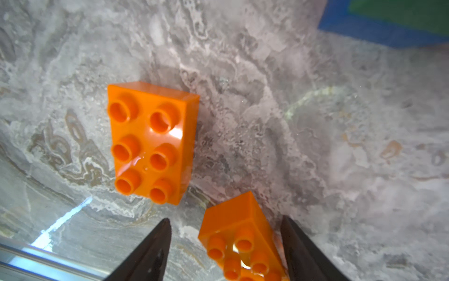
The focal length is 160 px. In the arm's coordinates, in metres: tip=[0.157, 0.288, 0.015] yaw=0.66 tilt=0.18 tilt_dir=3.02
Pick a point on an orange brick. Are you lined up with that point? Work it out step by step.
Orange brick: at (239, 233)
Spot straight below the gripper: (225, 227)
Gap right in the image ≈ 0.008 m
Gap up in the image ≈ 0.014 m, ignoring height (the point only appears below the landing spot because of the viewpoint)
Image right, in the arm's axes = (cos(yaw), sin(yaw)) = (cos(0.66), sin(0.66)) = (0.790, 0.613)
Image up, in the arm's axes = (-sin(yaw), cos(yaw)) = (-0.613, 0.790)
Move = gap right × image right + gap up × image up = 0.008 × (0.790, 0.613) + 0.014 × (-0.613, 0.790) = (-0.002, 0.016) m
Goal = tip + move = (0.157, 0.288) + (-0.002, 0.016) = (0.155, 0.304) m
Length of the move = √((-0.002)² + 0.016²) = 0.016 m
Lined up (within 0.02 m)? 0.016 < 0.02, so yes
